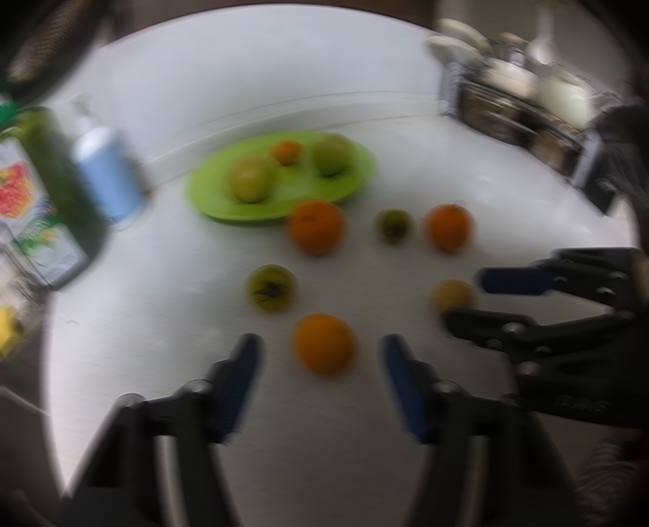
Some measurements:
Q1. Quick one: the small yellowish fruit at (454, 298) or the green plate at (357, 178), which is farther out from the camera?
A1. The green plate.

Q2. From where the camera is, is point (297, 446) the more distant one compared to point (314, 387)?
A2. No.

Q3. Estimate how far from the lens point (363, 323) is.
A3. 0.157 m.

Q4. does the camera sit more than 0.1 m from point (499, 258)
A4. Yes.

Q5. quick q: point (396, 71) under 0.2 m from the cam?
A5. No.

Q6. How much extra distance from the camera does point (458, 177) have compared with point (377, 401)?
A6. 0.160 m.

